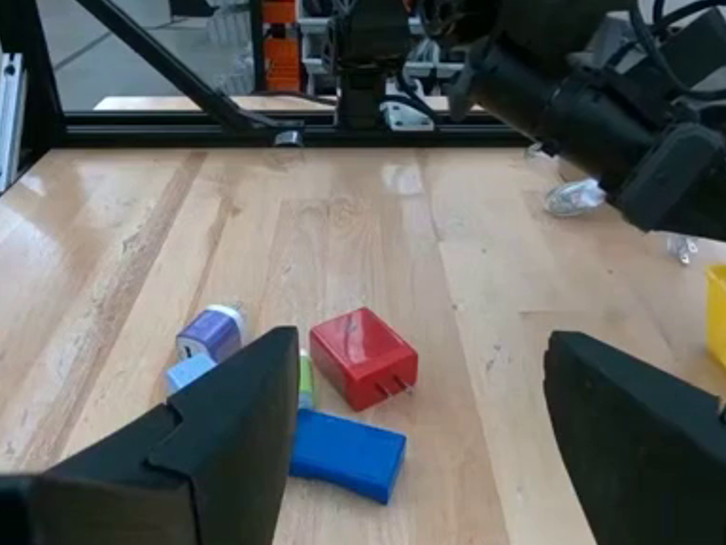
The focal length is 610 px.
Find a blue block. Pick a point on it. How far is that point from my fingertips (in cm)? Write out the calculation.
Where the fingertips would meet: at (419, 349), depth ≈ 10.9 cm
Blue block: at (346, 453), depth ≈ 31.9 cm
Ahead = object depth - fingertip depth = 31.9 - 10.9 = 21.0 cm
Right of the fingertips ≈ -1.7 cm
Down from the fingertips ≈ 9.0 cm
Straight-line distance = √(ahead² + right² + down²) = √(21.0² + (-1.7)² + 9.0²) = 22.9 cm
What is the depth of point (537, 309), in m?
0.45
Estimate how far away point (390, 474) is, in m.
0.31
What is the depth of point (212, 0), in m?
2.58
